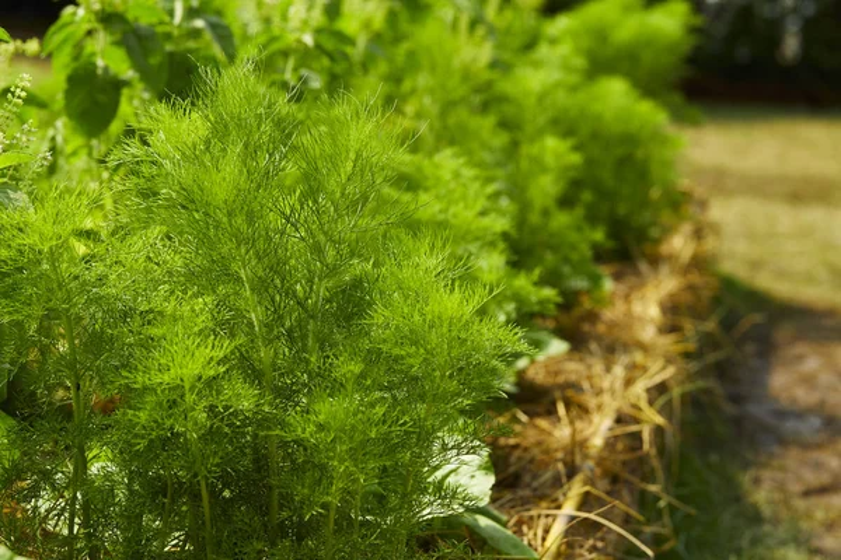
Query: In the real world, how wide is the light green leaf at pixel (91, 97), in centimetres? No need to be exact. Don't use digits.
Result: six centimetres
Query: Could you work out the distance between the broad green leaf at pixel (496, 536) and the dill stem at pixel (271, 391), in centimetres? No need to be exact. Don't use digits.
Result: thirty-six centimetres
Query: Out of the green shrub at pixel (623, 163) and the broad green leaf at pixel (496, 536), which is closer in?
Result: the broad green leaf
